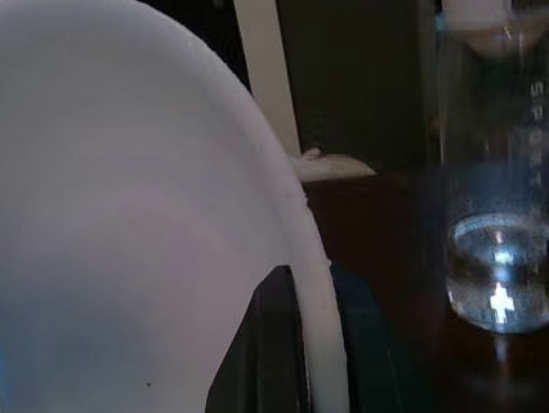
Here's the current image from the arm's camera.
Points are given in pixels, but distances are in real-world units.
The spot at pixel [165, 395] and the spot at pixel [174, 63] are eight centimetres apart.
In this photo, of the spot at pixel [543, 79] and the spot at pixel [0, 168], the more distant one is the spot at pixel [543, 79].
Looking through the camera, the spot at pixel [86, 309] is about fourteen centimetres away.
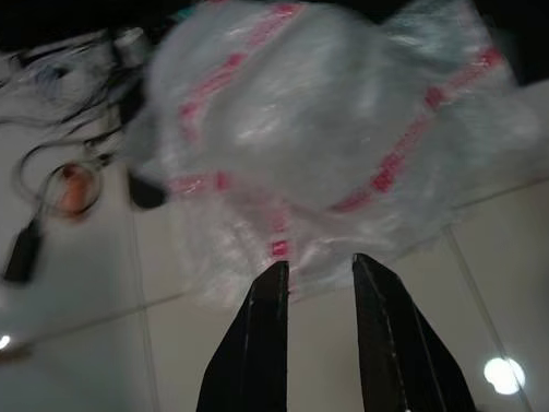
The spot at pixel [439, 43] and the spot at pixel [204, 181] are forty-eight centimetres apart.
In this photo, of the spot at pixel [439, 392] and the spot at pixel [439, 43], the more distant one is the spot at pixel [439, 43].
Looking through the camera, the spot at pixel [84, 367] is about eighty-three centimetres away.
